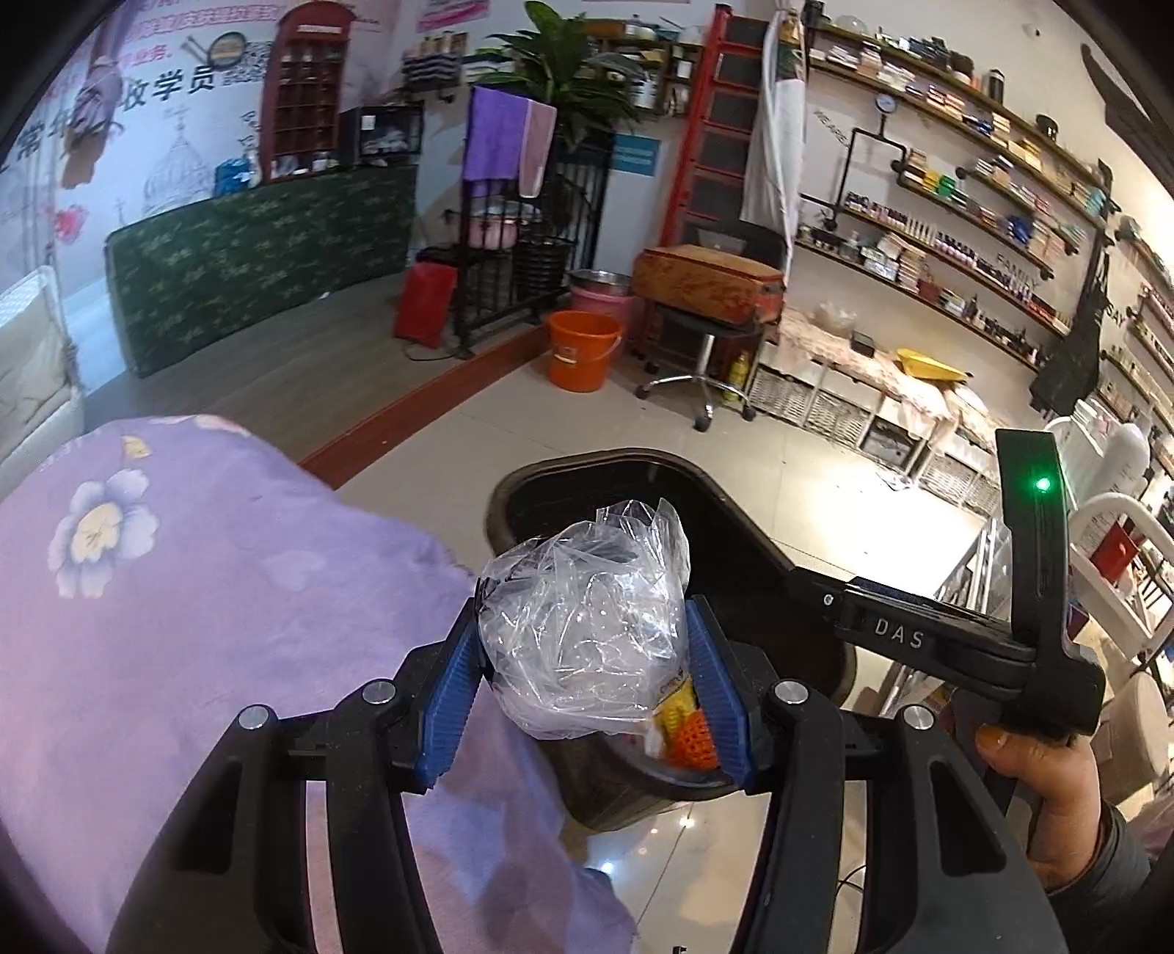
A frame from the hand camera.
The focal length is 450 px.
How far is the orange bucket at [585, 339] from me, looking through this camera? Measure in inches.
62.0 in
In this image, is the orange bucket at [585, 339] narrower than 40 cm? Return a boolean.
true
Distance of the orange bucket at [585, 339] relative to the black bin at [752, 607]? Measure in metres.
1.386 m
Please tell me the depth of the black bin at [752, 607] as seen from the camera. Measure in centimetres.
36.4 cm
